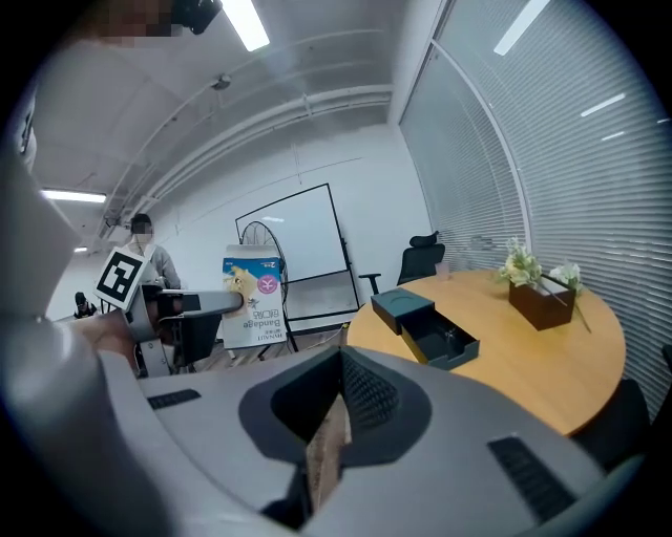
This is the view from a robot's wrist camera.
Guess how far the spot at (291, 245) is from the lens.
The camera is 61.9 inches from the spot at (291, 245).

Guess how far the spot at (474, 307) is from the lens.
The camera is 17.7 inches from the spot at (474, 307).

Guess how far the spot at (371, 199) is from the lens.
The camera is 69.8 inches from the spot at (371, 199).

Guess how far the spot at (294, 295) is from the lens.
The camera is 77.9 inches from the spot at (294, 295).

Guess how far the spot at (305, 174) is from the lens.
The camera is 71.1 inches from the spot at (305, 174).

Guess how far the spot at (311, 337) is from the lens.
The camera is 77.8 inches from the spot at (311, 337).

